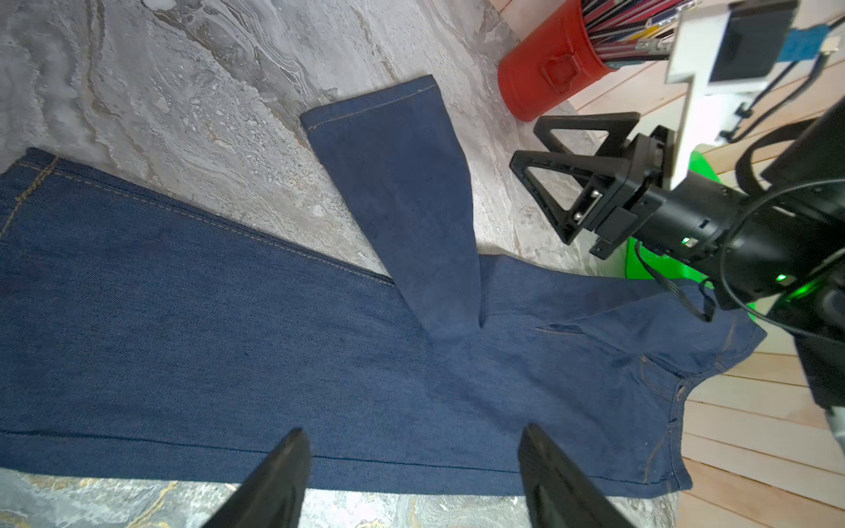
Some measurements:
- Does the trousers at column 192, row 338 come before or after the image centre in a right-to-left scan?
- After.
- Which direction of camera yaw, left or right, would bring the trousers at column 192, row 338 closer to the middle of the image?
- Left.
